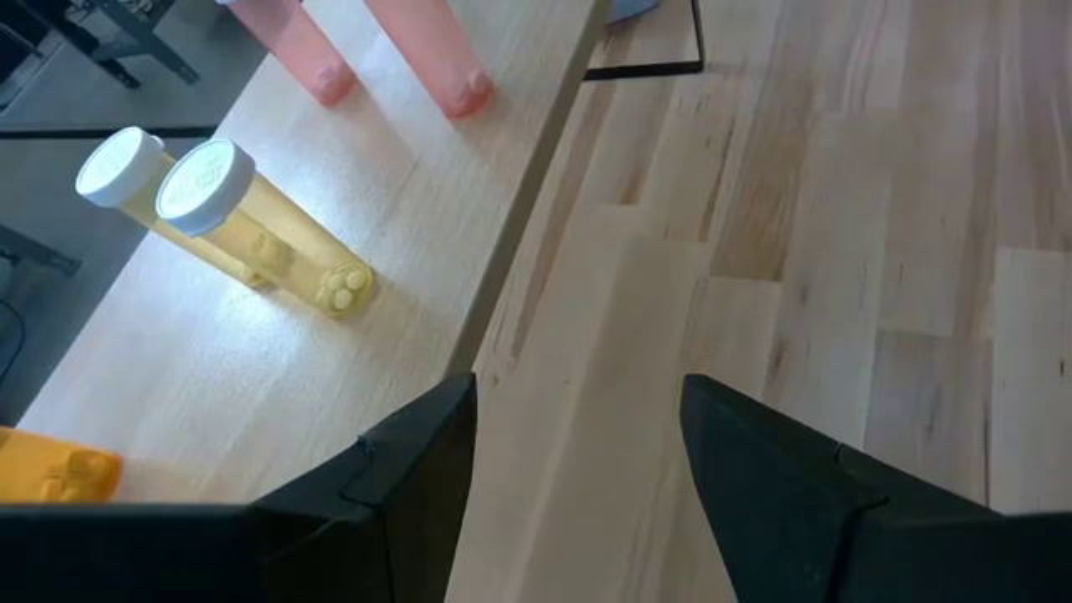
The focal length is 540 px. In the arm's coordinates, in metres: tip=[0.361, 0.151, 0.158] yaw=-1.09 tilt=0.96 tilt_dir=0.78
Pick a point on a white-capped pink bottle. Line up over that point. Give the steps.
White-capped pink bottle: pixel (298, 36)
Where the gripper would land: (707, 529)
Gap right in the picture ≈ -0.115 m
Gap up in the picture ≈ 0.174 m
Picture right, in the arm's axes = (cos(yaw), sin(yaw)) = (cos(-1.09), sin(-1.09)) = (0.462, -0.887)
Picture up, in the arm's axes = (-sin(yaw), cos(yaw)) = (0.887, 0.462)
Move = gap right × picture right + gap up × picture up = -0.115 × (0.462, -0.887) + 0.174 × (0.887, 0.462) = (0.101, 0.182) m
Target = tip + move = (0.361, 0.151) + (0.101, 0.182) = (0.462, 0.333) m
Distance to move = √(0.101² + 0.182²) = 0.208 m
Lined up to begin with (within 0.02 m)? 0.208 ≥ 0.02, so no
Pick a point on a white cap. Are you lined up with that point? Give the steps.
White cap: pixel (210, 176)
Where the gripper would land: (707, 529)
Gap right in the picture ≈ -0.084 m
Gap up in the picture ≈ 0.057 m
Picture right, in the arm's axes = (cos(yaw), sin(yaw)) = (cos(-1.09), sin(-1.09)) = (0.462, -0.887)
Picture up, in the arm's axes = (-sin(yaw), cos(yaw)) = (0.887, 0.462)
Move = gap right × picture right + gap up × picture up = -0.084 × (0.462, -0.887) + 0.057 × (0.887, 0.462) = (0.012, 0.101) m
Target = tip + move = (0.361, 0.151) + (0.012, 0.101) = (0.373, 0.252) m
Distance to move = √(0.012² + 0.101²) = 0.102 m
Lined up (within 0.02 m)? 0.102 ≥ 0.02, so no
